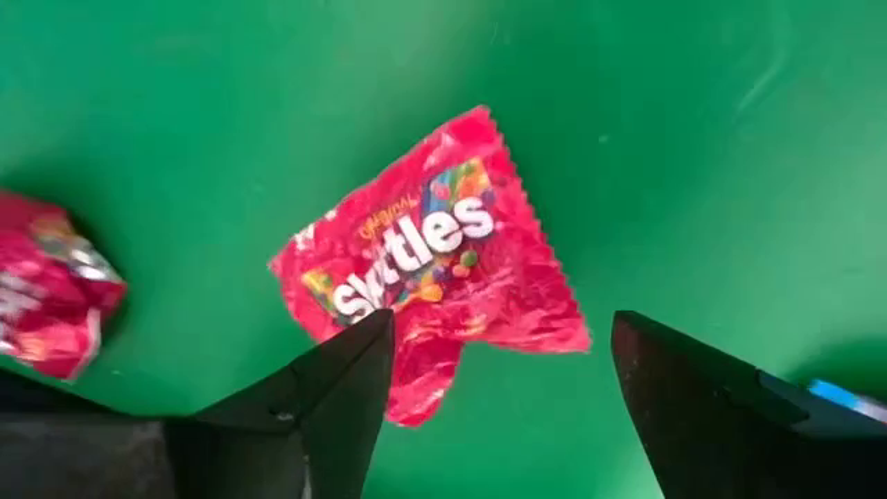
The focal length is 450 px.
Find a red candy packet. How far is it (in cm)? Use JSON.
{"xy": [431, 270], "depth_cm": 11.7}
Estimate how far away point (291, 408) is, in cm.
6.2
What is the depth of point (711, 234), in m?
0.125
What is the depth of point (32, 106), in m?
0.126
